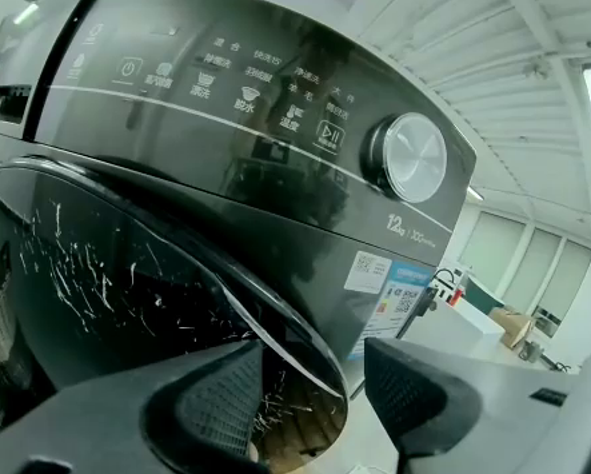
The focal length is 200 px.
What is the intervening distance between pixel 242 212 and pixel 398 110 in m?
0.144

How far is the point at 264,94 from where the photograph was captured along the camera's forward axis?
0.114 meters

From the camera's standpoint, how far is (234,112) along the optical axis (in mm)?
114

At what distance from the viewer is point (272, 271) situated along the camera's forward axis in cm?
15.2

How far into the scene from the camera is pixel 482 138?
258.9 cm

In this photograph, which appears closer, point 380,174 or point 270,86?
point 270,86

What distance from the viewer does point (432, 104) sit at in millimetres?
140

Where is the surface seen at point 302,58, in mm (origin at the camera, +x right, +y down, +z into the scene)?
(2, -120, 110)

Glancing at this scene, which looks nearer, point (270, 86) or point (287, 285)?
point (270, 86)

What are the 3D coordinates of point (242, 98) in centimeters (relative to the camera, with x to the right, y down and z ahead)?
(-3.5, -8.7, 11.2)

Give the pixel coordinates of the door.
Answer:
[114,293]

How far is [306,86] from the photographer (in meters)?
0.117

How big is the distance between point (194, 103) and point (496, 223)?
22.535 ft

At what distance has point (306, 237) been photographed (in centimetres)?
14.9

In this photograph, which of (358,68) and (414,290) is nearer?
(358,68)

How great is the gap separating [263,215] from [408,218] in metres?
0.128

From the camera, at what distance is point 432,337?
1727 millimetres

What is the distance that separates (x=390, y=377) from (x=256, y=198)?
0.124 metres
